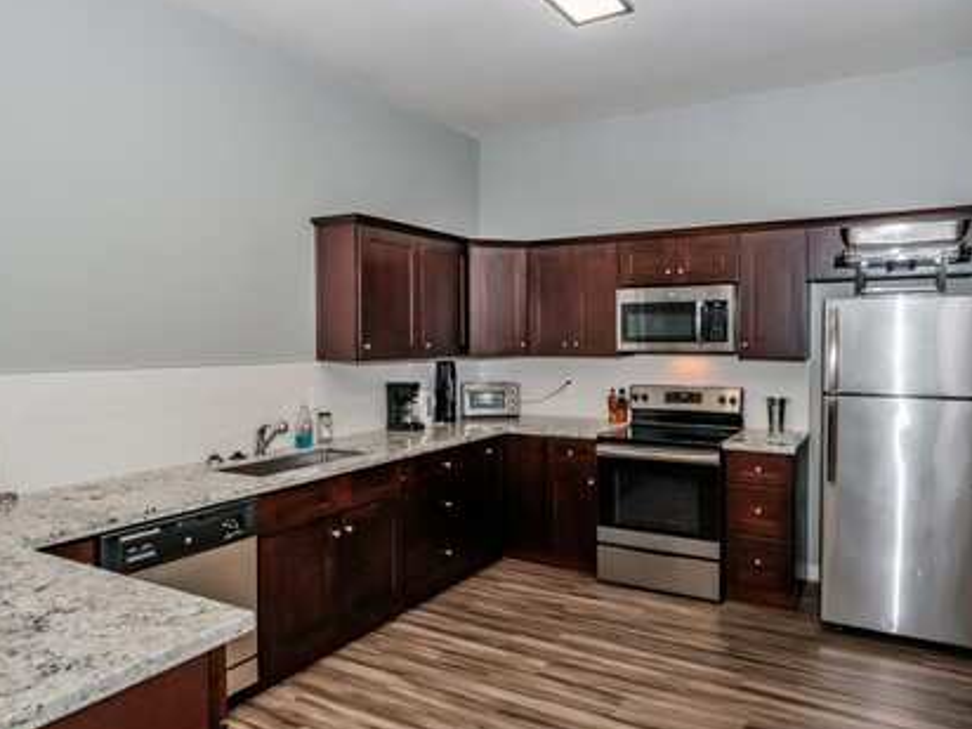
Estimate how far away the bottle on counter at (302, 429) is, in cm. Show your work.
Endpoints: (301, 404), (303, 450)
Physical span ≈ 25.0 cm
Span in pixels = √((303 − 301)² + (450 − 404)²) = 46 px
Focal length ≈ 690 px
Distance from the camera = focal length × physical span / span in pixels = 690 × 25.0 / 46 = 375.0 cm
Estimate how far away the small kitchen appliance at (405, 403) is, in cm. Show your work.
Endpoints: (405, 381), (405, 431)
Physical span ≈ 32.8 cm
Span in pixels = 431 − 381 = 50 px
Distance from the camera = focal length × physical span / span in pixels = 690 × 32.8 / 50 = 452.6 cm
